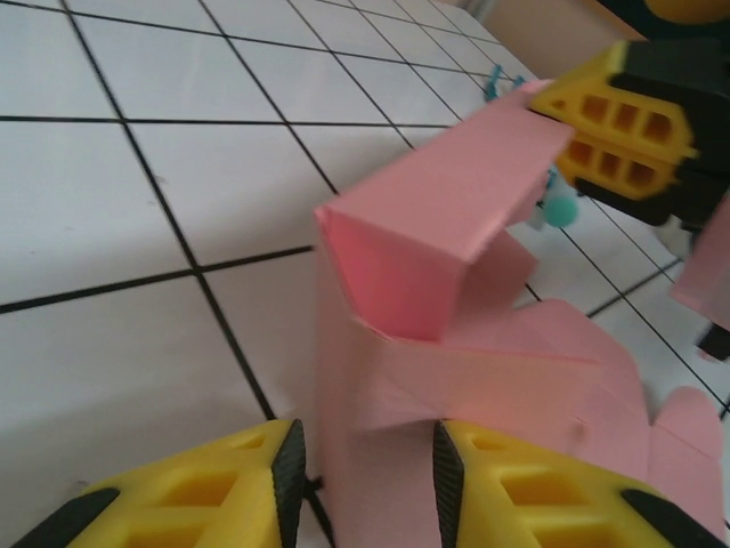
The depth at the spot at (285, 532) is 8.3 cm.
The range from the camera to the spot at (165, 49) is 28.6 cm.
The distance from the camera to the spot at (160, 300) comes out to 17.8 cm.
